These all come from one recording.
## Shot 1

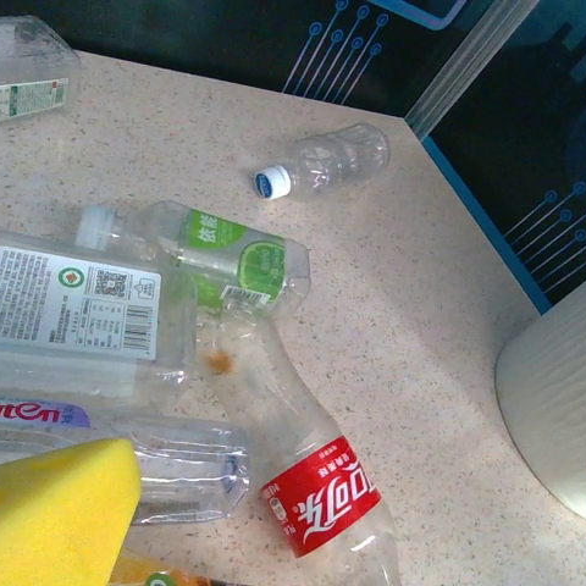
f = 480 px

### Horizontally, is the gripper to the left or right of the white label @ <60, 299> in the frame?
right

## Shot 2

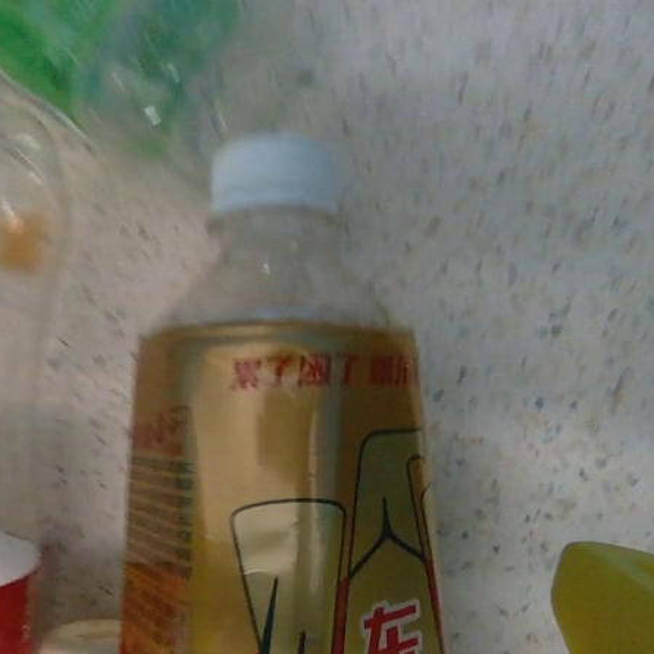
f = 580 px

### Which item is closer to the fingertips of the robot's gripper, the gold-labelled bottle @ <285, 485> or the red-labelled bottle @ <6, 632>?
gold-labelled bottle

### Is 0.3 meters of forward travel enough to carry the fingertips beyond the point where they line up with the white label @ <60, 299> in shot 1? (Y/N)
Y.

